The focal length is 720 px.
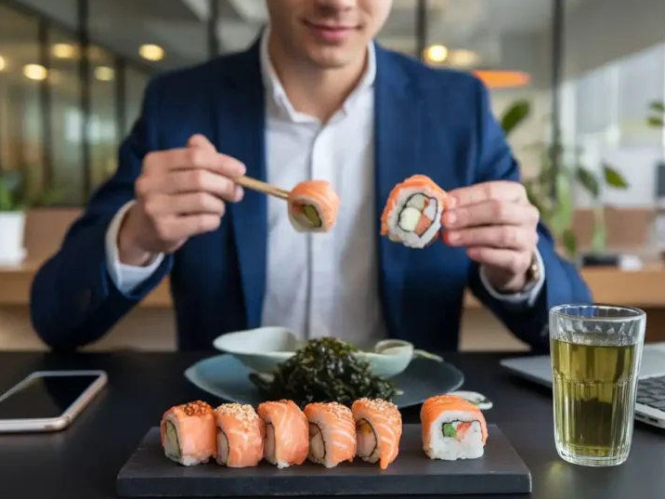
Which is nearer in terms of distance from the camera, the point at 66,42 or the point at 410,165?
the point at 410,165

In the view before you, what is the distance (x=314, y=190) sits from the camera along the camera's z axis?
0.96 m

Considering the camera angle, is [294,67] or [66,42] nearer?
[294,67]

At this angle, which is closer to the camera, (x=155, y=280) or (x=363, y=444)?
(x=363, y=444)

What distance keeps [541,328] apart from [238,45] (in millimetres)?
5900

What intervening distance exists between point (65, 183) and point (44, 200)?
3.49 meters

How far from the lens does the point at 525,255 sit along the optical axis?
106cm

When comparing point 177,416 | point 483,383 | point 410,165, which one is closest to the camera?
point 177,416

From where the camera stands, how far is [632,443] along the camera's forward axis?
71cm

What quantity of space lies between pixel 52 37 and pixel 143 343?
4.40m

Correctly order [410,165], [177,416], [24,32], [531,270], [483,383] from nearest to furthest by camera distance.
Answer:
[177,416] < [483,383] < [531,270] < [410,165] < [24,32]

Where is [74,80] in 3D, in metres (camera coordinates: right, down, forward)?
(-2.29, -1.50, 6.46)

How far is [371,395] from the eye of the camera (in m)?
0.79

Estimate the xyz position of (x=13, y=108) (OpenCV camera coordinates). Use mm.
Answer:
(-2772, -1226, 6316)

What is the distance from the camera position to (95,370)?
3.44 ft

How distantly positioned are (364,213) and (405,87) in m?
0.28

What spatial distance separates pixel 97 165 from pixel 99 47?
105 cm

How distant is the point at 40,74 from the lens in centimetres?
640

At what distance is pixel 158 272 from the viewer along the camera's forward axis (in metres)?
1.27

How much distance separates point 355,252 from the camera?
4.82 feet

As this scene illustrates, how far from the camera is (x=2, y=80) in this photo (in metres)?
6.25

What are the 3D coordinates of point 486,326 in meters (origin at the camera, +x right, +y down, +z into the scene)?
(0.59, 0.30, 2.79)

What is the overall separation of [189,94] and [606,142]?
260 inches
